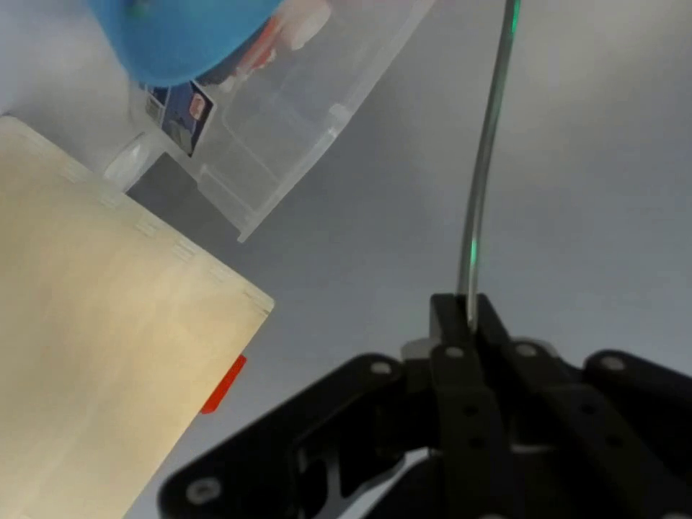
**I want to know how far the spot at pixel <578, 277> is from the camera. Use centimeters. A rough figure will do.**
64 centimetres

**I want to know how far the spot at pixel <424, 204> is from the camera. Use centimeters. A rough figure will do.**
64 centimetres

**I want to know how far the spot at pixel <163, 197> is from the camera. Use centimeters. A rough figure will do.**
54 centimetres

